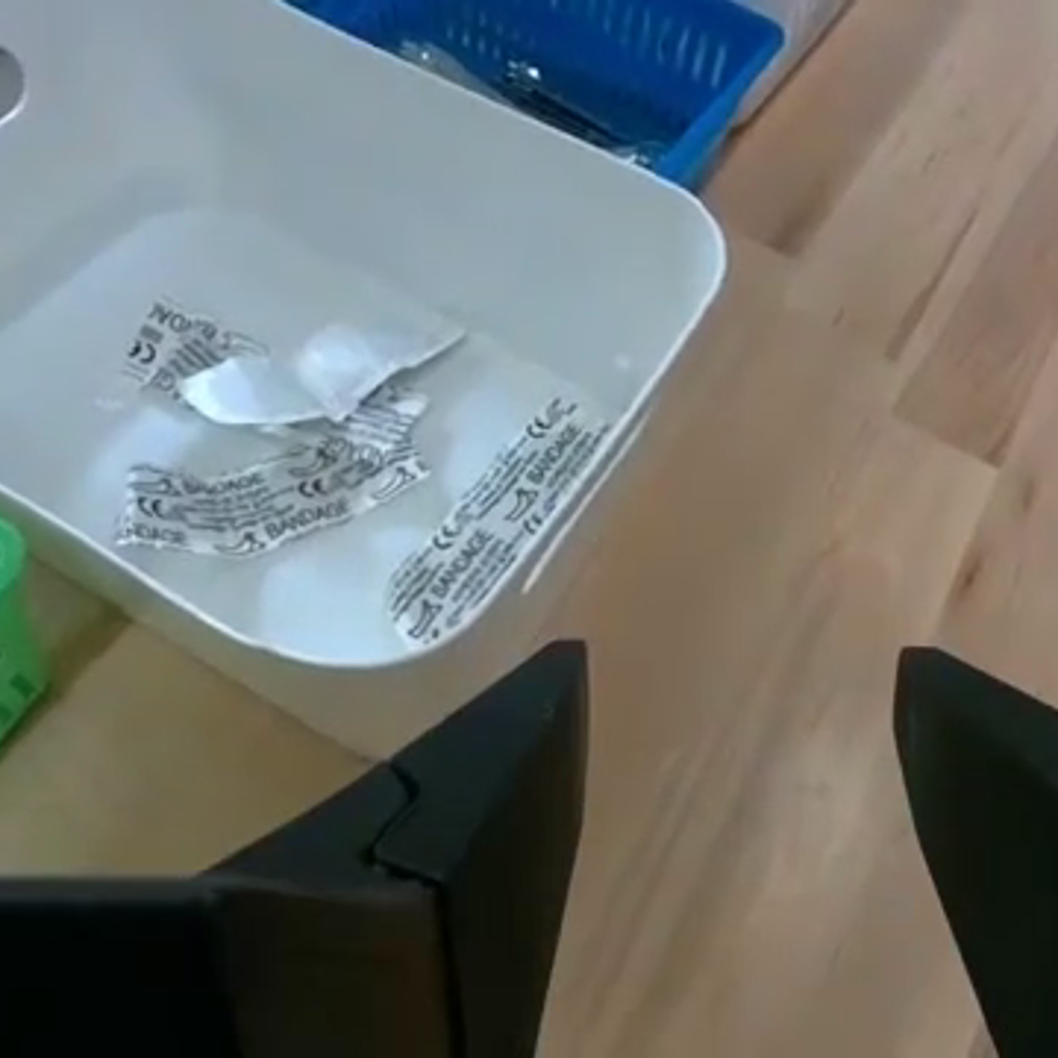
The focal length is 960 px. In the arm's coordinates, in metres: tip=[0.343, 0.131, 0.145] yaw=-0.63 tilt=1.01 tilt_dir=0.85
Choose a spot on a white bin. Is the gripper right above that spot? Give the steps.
White bin: at (656, 265)
Where the gripper would land: (627, 972)
Gap right in the image ≈ -0.006 m, after correcting for the viewing angle (in raw pixels, the point is right of the landing spot)
Gap up in the image ≈ 0.143 m
Image right, in the arm's axes = (cos(yaw), sin(yaw)) = (cos(-0.63), sin(-0.63)) = (0.808, -0.589)
Image up, in the arm's axes = (-sin(yaw), cos(yaw)) = (0.589, 0.808)
Move = gap right × image right + gap up × image up = -0.006 × (0.808, -0.589) + 0.143 × (0.589, 0.808) = (0.079, 0.119) m
Target = tip + move = (0.343, 0.131) + (0.079, 0.119) = (0.422, 0.250) m
Length of the move = √(0.079² + 0.119²) = 0.143 m
Lined up (within 0.02 m)? 0.143 ≥ 0.02, so no
